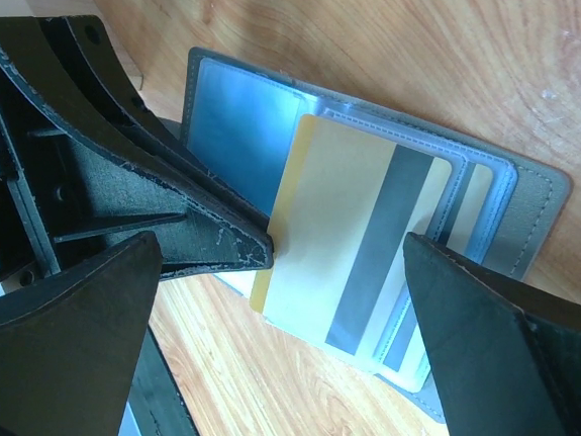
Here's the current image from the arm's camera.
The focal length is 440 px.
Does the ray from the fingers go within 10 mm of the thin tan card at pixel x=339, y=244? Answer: no
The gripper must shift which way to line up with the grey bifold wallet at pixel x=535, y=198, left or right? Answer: Confirmed: right.
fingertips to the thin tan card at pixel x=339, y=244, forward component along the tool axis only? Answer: Something like 0.006 m.
